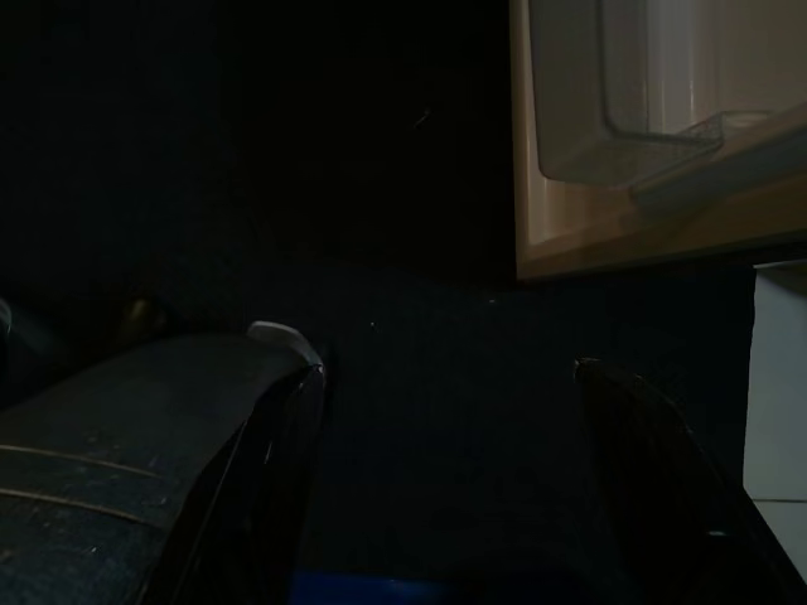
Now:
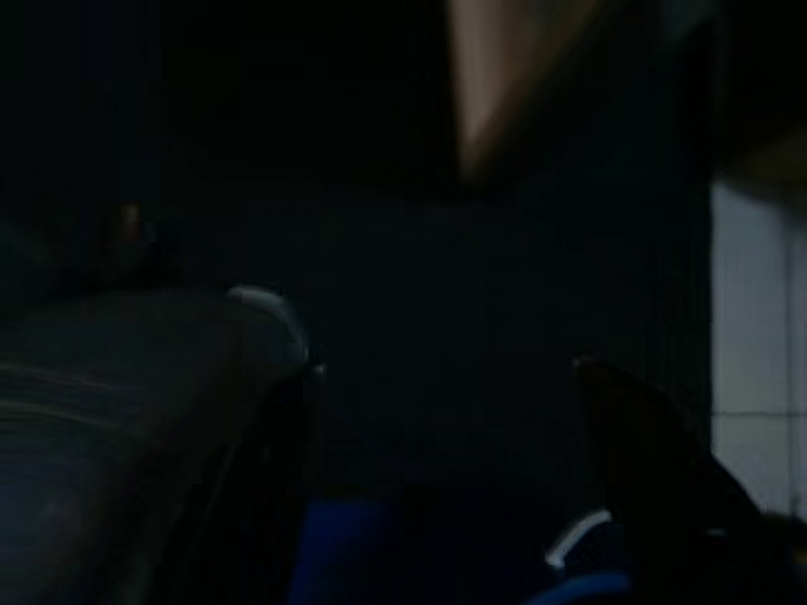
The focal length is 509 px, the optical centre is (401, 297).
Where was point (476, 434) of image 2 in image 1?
[515, 505]
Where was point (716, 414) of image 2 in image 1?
hidden
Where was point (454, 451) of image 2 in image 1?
[494, 520]
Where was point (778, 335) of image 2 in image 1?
[799, 426]
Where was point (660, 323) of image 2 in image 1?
[694, 409]
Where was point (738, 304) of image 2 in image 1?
[767, 395]
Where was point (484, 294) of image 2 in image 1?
[537, 374]
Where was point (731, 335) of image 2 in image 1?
[757, 424]
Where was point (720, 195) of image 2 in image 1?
[765, 289]
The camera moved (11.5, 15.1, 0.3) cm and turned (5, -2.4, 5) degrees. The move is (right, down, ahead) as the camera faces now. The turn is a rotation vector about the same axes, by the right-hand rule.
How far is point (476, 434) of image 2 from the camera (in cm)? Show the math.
Match in image 1: (515, 505)
Lens distortion: small
With the camera's turn undone = (515, 505) rotated by (-5, 2.4, -5) degrees = (563, 549)
Disparity in y = 549 - 434 = 115 px
Pixels from centre = 549 - 297 = 252 px
Depth = (focal length × move down - pixels from centre × move ahead) / disparity = (509 × 15.1 - 252 × 0.3) / 115 = (7685.9 - 75.6) / 115 = 7610.3 / 115 = 66.2 cm
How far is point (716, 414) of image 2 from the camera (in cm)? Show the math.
Match in image 1: hidden, so can't triangulate
Depth by eye ≈ 69.8 cm
